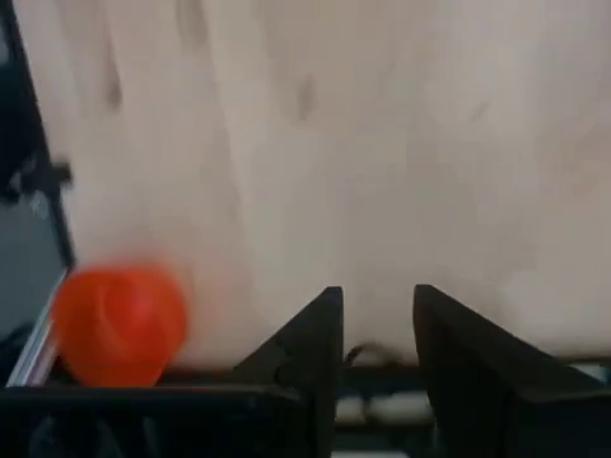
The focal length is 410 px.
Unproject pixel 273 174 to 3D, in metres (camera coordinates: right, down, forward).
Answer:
(-0.026, -0.045, 0.343)

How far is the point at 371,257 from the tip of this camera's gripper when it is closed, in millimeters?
222

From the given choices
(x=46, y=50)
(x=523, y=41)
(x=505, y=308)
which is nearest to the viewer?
(x=523, y=41)

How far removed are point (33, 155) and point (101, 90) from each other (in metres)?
0.105

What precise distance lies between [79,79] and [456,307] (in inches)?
16.28

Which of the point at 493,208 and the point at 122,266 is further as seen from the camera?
the point at 122,266

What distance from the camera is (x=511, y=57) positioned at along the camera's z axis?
0.275 metres

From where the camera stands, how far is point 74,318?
15.49 inches

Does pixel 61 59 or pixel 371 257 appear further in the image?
pixel 61 59

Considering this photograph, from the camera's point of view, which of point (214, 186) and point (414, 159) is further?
point (214, 186)

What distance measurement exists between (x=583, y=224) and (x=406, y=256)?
0.128 metres

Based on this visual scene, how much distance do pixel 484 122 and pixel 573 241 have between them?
0.107 meters

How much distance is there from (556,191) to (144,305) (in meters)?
0.356

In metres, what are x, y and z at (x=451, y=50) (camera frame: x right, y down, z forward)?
(0.105, -0.128, 0.286)

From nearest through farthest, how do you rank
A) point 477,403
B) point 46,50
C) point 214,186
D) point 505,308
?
point 477,403
point 505,308
point 214,186
point 46,50

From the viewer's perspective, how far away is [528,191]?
0.931 ft

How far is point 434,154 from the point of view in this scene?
301 millimetres

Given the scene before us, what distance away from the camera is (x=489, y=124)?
0.285 m

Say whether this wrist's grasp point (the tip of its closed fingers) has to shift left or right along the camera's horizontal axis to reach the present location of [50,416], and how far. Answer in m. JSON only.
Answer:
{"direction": "left", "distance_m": 0.041}

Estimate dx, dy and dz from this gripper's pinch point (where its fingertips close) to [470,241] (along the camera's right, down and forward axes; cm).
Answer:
(10.6, -1.0, 19.4)

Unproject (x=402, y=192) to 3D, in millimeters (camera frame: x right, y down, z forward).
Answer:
(76, -28, 312)

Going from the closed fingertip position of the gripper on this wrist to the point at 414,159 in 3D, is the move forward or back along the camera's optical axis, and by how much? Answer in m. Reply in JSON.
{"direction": "forward", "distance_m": 0.198}

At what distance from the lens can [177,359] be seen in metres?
0.403

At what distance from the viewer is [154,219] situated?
387 millimetres

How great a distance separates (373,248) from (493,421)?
267 mm

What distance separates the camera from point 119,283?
0.388m

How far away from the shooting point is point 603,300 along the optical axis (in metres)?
0.278
